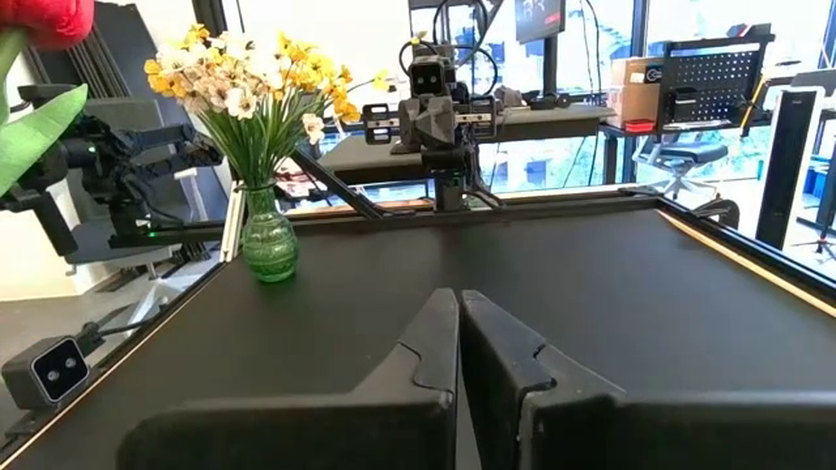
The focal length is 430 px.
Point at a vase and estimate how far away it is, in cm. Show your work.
Pixel: (268, 239)
Edge pixels: (261, 187), (275, 281)
Size in the image = sqrt((275 - 261)^2 + (281 - 187)^2) = 95 px
Actual size ≈ 13.1 cm
Distance = focal length * actual size / size in the image = 430 * 13.1 / 95 = 59.3 cm
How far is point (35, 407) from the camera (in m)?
0.360
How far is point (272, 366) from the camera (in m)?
0.408
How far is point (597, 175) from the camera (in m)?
3.010
